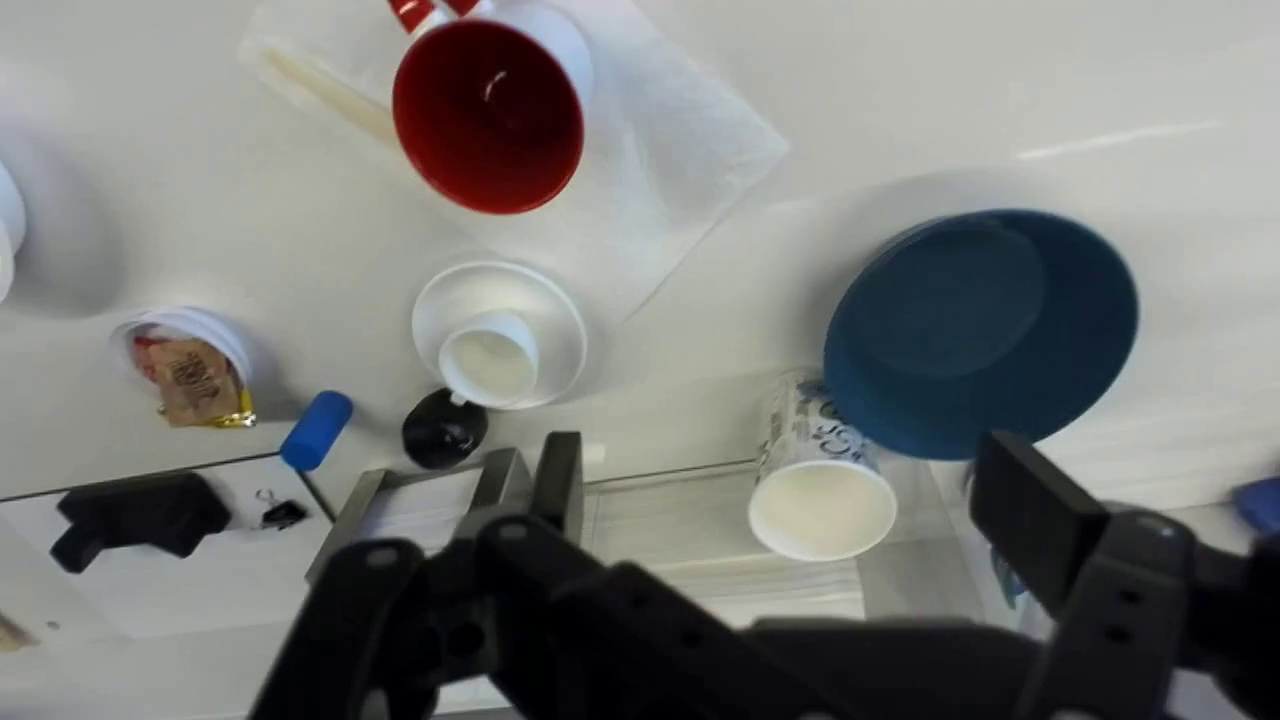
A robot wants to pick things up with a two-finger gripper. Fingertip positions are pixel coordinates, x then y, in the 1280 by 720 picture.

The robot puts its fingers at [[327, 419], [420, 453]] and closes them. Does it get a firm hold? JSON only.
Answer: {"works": false, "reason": "finger_hits_object"}

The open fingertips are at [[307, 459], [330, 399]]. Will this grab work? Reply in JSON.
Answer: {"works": true}

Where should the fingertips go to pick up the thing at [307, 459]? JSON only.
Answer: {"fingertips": [[286, 413], [348, 446]]}

